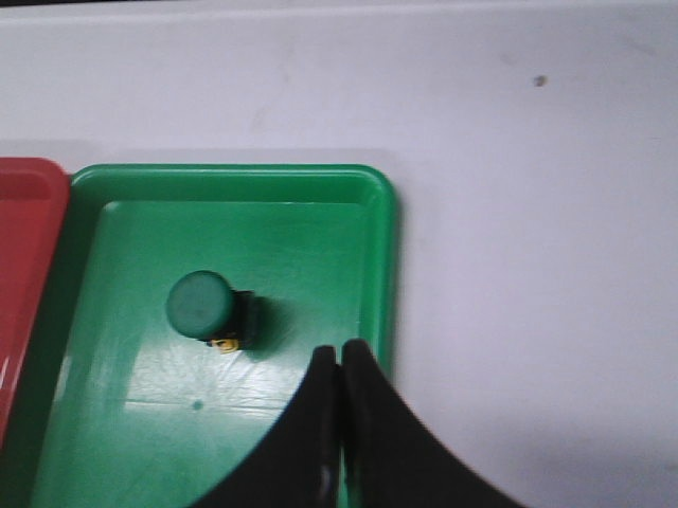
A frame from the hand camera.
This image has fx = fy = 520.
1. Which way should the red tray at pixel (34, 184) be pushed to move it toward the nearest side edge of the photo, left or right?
left
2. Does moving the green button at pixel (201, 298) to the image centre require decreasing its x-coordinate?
no
